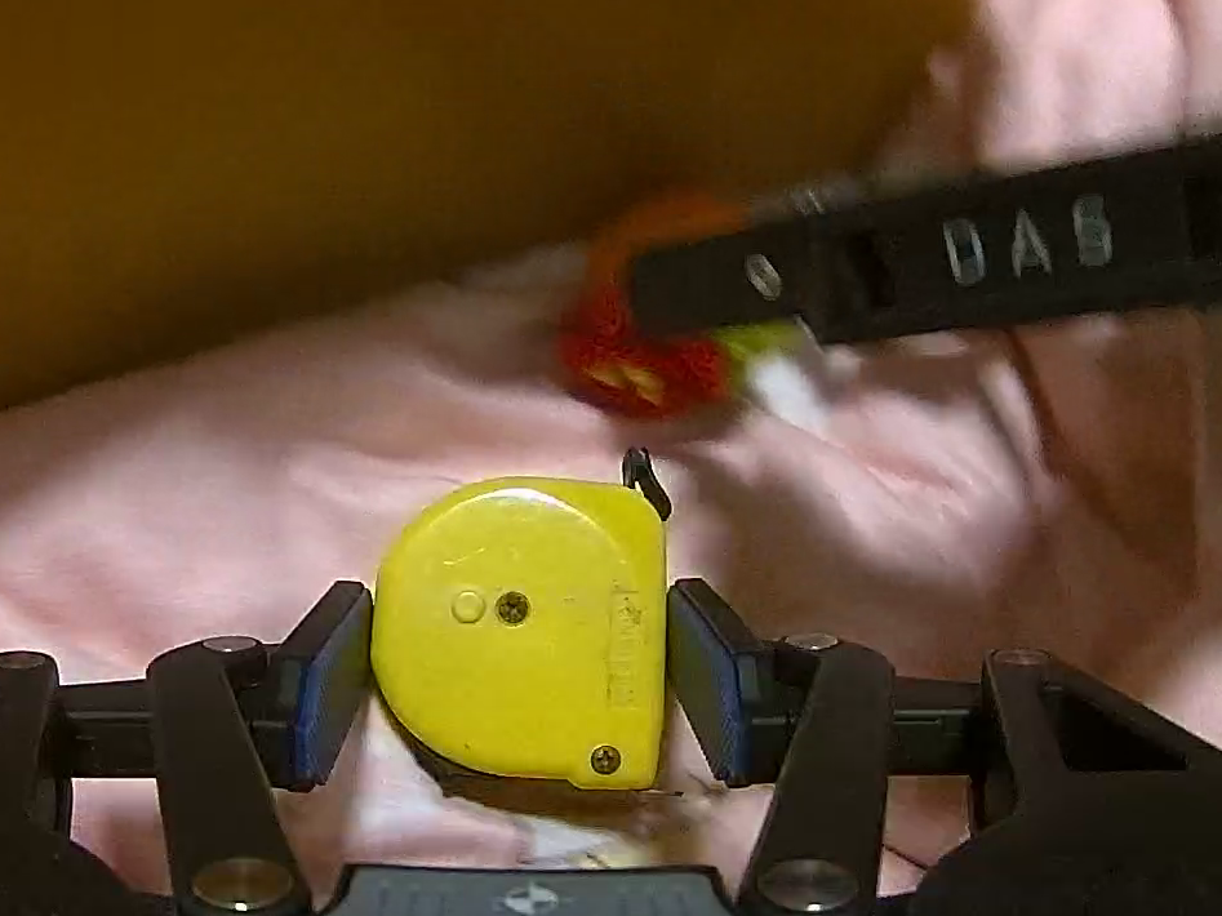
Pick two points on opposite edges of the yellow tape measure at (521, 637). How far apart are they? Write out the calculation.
Actual size: about 4.7 cm
Edge pixels: (515, 777), (528, 476)
Size in the image = sqrt((528 - 515)^2 + (777 - 476)^2) = 301 px
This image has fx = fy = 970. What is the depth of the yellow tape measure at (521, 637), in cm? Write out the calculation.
Depth = focal length * actual size / size in the image = 970 * 4.7 / 301 = 15.1 cm
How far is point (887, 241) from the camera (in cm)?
11.7
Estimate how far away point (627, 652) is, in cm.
14.0
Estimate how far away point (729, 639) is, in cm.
11.9
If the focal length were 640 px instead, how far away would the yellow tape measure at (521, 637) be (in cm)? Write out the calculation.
Depth = focal length * actual size / size in the image = 640 * 4.7 / 301 = 10.0 cm
